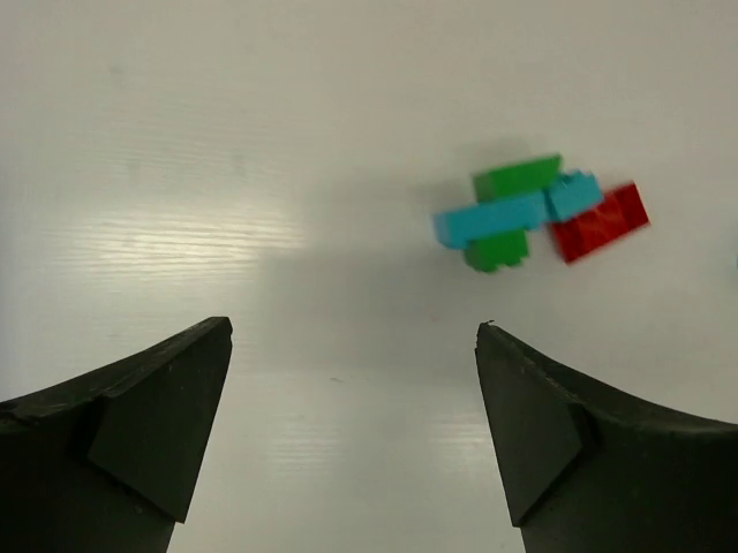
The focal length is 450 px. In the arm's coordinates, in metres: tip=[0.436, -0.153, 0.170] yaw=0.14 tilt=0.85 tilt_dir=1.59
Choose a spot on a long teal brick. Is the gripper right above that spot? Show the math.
Long teal brick: at (490, 219)
Where the gripper would land: (329, 296)
Gap right in the image ≈ 0.096 m
Gap up in the image ≈ 0.050 m
Image right, in the arm's axes = (cos(yaw), sin(yaw)) = (cos(0.14), sin(0.14)) = (0.990, 0.140)
Image up, in the arm's axes = (-sin(yaw), cos(yaw)) = (-0.140, 0.990)
Move = gap right × image right + gap up × image up = 0.096 × (0.990, 0.140) + 0.050 × (-0.140, 0.990) = (0.088, 0.063) m
Target = tip + move = (0.436, -0.153) + (0.088, 0.063) = (0.524, -0.090) m
Distance to move = √(0.088² + 0.063²) = 0.108 m
Lined up (within 0.02 m)? 0.108 ≥ 0.02, so no
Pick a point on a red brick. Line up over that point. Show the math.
Red brick: at (600, 222)
Where the gripper would land: (329, 296)
Gap right in the image ≈ 0.177 m
Gap up in the image ≈ 0.050 m
Image right, in the arm's axes = (cos(yaw), sin(yaw)) = (cos(0.14), sin(0.14)) = (0.990, 0.140)
Image up, in the arm's axes = (-sin(yaw), cos(yaw)) = (-0.140, 0.990)
Move = gap right × image right + gap up × image up = 0.177 × (0.990, 0.140) + 0.050 × (-0.140, 0.990) = (0.168, 0.074) m
Target = tip + move = (0.436, -0.153) + (0.168, 0.074) = (0.604, -0.079) m
Distance to move = √(0.168² + 0.074²) = 0.184 m
Lined up before moving (within 0.02 m)? 0.184 ≥ 0.02, so no
